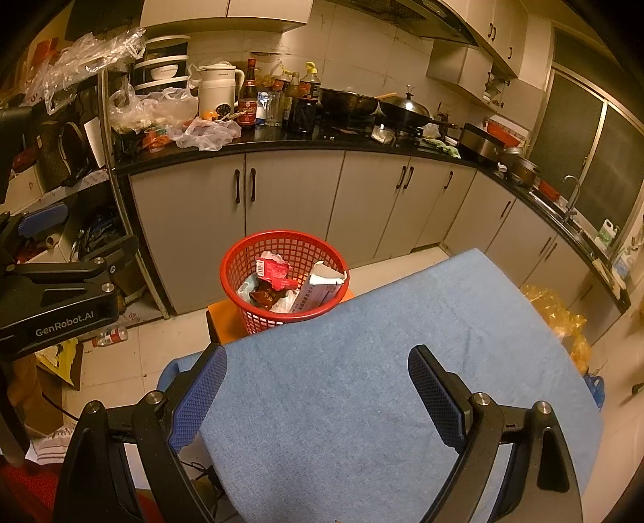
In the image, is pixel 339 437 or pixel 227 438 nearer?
pixel 227 438

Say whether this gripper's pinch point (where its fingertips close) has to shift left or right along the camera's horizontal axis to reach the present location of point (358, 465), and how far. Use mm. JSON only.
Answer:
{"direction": "right", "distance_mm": 43}

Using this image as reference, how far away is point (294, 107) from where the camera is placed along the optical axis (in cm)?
72.8

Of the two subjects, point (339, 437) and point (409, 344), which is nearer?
point (339, 437)

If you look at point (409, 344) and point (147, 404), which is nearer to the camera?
point (147, 404)

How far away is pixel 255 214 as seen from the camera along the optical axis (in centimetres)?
87.7

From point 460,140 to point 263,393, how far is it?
1.875 m

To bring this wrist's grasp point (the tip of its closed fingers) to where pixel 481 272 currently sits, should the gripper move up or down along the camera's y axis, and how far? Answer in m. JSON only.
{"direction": "up", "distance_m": 0.048}

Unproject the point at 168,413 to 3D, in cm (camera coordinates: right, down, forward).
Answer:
(-4.9, 4.5, 6.2)

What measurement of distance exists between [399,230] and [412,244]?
0.246 m

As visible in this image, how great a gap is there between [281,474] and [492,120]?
245.8 centimetres

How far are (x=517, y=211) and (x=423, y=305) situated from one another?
139.1cm

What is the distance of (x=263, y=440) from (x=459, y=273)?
0.466 m

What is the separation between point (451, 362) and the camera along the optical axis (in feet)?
1.014

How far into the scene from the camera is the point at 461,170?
48.46 inches

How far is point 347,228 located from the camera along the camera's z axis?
3.843 feet

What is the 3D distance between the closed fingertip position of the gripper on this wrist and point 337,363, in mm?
176

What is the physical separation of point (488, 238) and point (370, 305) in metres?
1.521

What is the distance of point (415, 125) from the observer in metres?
1.109

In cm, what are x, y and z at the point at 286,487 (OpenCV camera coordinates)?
(-3.0, 20.9, 17.9)

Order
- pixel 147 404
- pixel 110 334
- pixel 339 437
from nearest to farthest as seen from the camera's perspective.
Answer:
pixel 147 404
pixel 339 437
pixel 110 334

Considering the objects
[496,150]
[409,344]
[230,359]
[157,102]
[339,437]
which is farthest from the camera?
[496,150]

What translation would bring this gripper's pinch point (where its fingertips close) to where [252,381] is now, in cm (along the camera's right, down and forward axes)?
(-7.4, 8.1, 12.6)

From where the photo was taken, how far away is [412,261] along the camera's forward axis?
159.5 cm

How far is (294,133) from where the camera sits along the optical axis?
780 mm

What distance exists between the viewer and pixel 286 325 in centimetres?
31.3

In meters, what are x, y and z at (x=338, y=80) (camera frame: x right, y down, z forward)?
(0.120, -1.084, 1.037)
